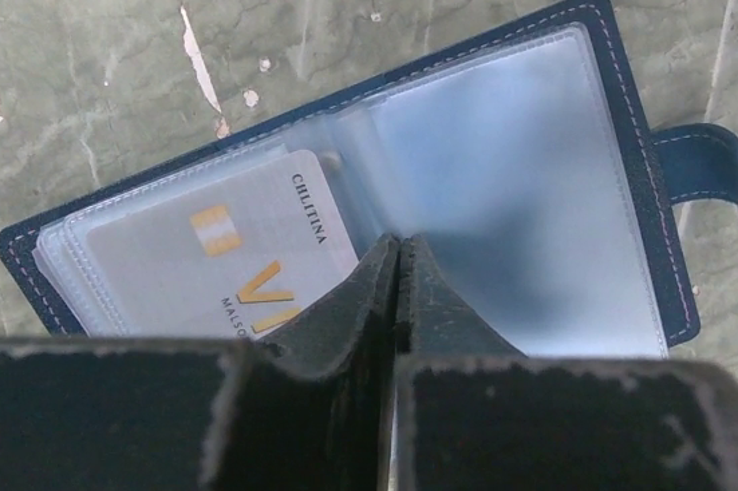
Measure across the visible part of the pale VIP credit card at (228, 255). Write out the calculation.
Actual size ~ 6.0 cm
Endpoints: (110, 299), (340, 214)
Apparent size = sqrt((340 - 110)**2 + (299 - 214)**2) = 245 px
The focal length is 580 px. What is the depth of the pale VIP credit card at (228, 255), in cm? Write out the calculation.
Depth = focal length * actual size / apparent size = 580 * 6.0 / 245 = 14.2 cm
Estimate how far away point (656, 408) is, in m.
0.032
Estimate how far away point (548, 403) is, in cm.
3.2
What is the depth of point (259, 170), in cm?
13.3
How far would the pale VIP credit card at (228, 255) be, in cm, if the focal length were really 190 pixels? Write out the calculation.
Depth = focal length * actual size / apparent size = 190 * 6.0 / 245 = 4.7 cm
